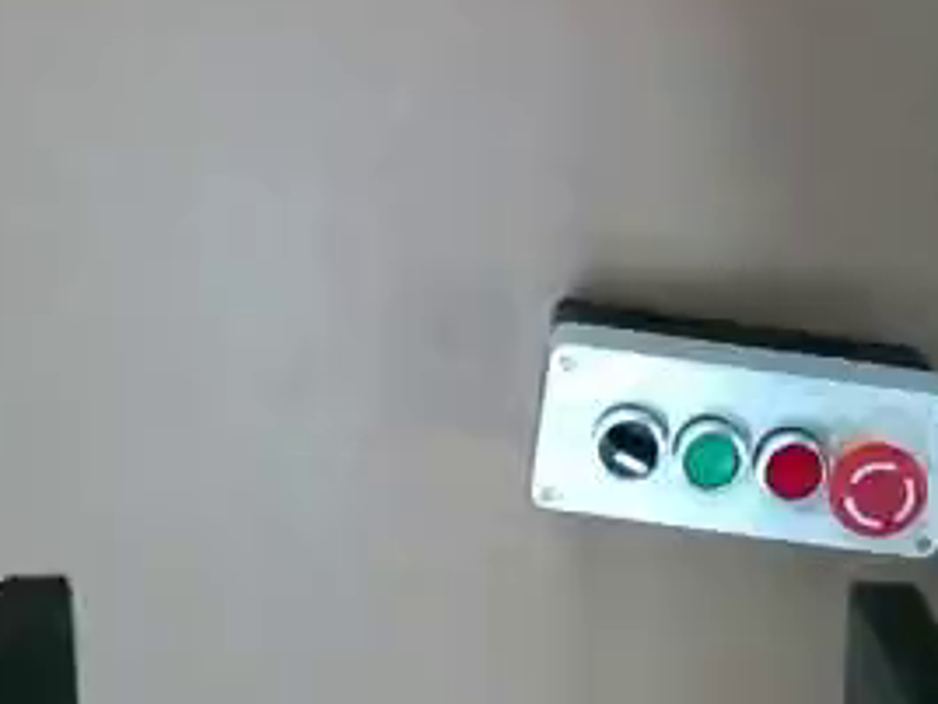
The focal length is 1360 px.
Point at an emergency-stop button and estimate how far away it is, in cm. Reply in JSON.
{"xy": [873, 481], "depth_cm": 53.5}
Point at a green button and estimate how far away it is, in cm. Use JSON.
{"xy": [712, 460], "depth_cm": 54.5}
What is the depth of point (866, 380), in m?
0.558
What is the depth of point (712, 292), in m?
0.611
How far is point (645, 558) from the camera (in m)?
0.635
